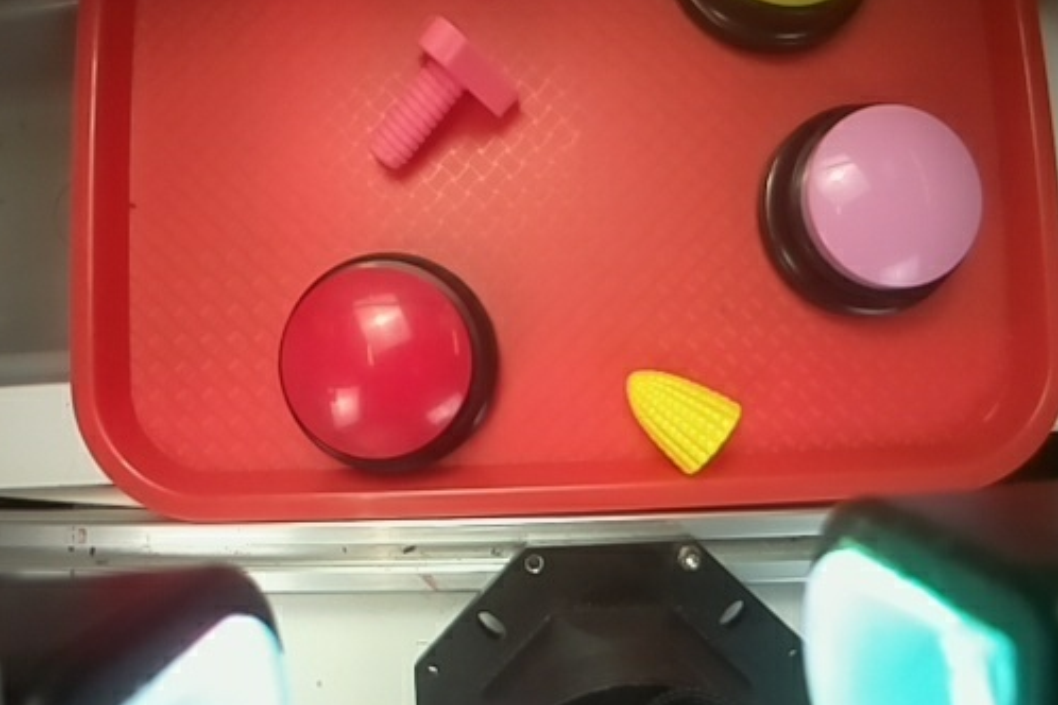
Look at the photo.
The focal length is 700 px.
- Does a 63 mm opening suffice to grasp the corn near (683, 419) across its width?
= Yes.
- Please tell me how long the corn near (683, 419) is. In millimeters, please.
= 45
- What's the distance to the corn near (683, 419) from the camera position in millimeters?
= 271
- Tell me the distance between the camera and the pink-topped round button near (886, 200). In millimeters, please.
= 268
